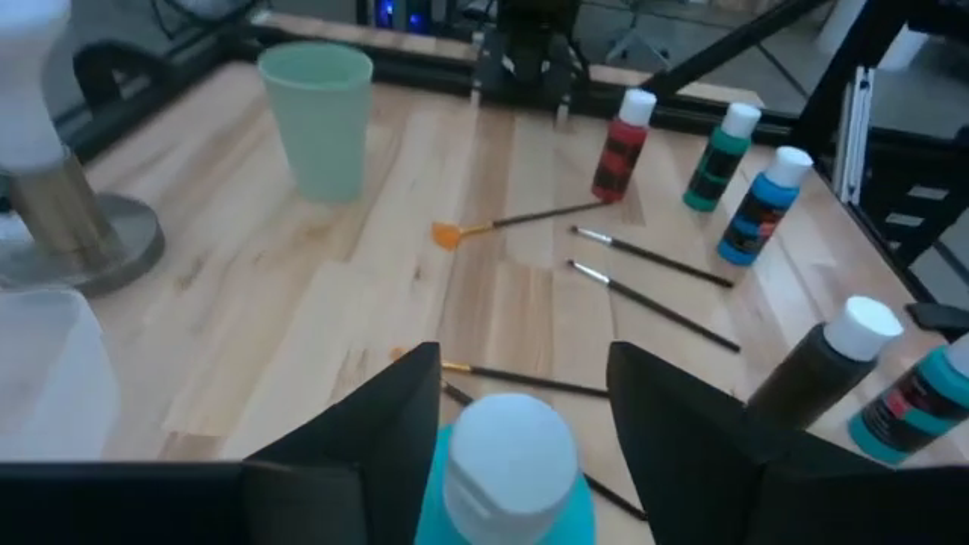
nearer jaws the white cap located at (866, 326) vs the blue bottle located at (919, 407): white cap
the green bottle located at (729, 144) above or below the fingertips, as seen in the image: above
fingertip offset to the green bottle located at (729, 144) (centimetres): right 20.5; up 1.8; forward 35.5
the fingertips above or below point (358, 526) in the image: above
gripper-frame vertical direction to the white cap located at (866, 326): down
